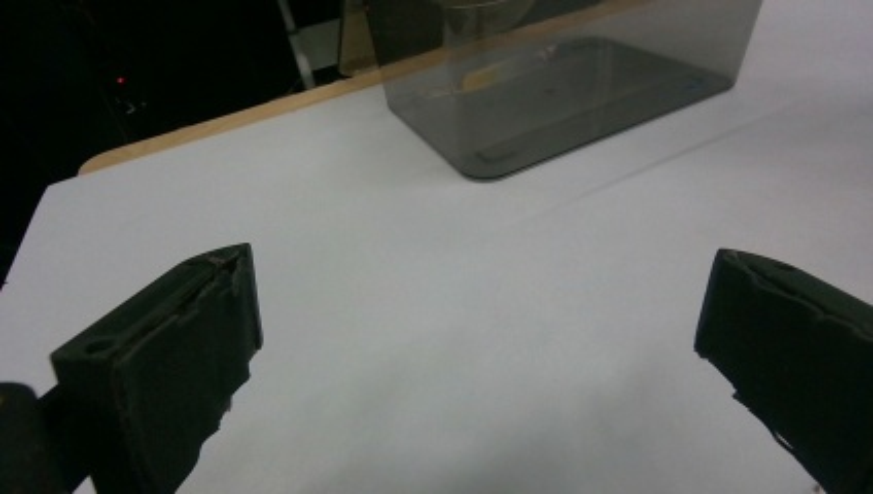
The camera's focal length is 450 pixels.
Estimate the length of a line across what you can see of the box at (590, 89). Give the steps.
Real span ≈ 24.6 cm
Edges: (386, 89), (727, 89)
Apparent span = 727 - 386 = 341 px
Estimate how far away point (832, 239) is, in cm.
20.0
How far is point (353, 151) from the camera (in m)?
0.326
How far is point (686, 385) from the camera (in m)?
0.158
